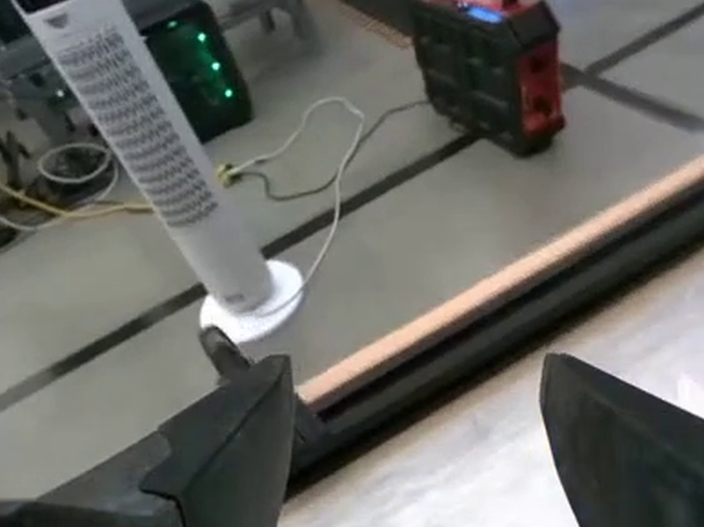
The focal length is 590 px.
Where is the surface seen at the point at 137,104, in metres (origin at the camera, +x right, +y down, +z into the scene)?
(-0.419, -0.311, 1.167)

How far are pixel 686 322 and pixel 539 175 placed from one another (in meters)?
1.504

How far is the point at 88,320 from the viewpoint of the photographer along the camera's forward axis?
5.843ft

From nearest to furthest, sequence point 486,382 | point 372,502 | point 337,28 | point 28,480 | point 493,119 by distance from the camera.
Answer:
point 372,502
point 486,382
point 28,480
point 493,119
point 337,28

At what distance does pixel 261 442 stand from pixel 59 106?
2725 mm

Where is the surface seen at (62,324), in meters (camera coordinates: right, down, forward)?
(-0.883, 0.187, 1.803)

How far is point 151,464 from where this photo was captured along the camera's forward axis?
0.214ft

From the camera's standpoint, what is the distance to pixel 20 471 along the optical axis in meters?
1.418

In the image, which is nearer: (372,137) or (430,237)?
(430,237)

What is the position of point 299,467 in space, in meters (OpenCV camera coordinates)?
(-0.019, 0.072, 0.206)

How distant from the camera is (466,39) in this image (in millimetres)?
1644

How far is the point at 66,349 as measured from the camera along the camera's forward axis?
170.8cm

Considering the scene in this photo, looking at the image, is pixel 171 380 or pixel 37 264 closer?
pixel 171 380

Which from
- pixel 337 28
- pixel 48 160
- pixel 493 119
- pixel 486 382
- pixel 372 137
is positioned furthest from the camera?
pixel 337 28

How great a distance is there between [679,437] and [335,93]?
2.404 meters

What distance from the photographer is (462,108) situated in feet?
6.091

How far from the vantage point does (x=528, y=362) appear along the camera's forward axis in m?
0.220

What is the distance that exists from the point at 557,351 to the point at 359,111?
81.35 inches

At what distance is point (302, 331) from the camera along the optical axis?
148.0 centimetres

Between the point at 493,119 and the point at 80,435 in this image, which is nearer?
the point at 80,435

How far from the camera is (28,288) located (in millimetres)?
2023

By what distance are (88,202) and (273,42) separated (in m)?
1.251

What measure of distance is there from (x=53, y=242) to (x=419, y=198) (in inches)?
54.45
